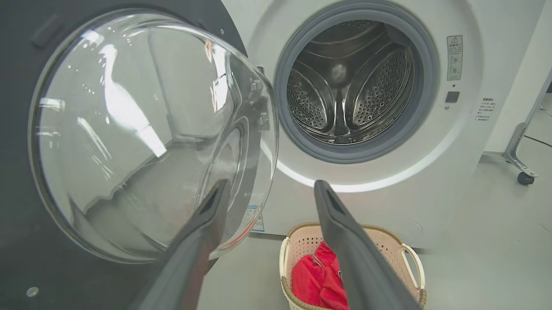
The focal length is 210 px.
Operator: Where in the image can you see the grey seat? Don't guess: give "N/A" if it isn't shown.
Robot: N/A
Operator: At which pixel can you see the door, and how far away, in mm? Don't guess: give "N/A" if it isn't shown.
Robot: 129,129, 171 mm
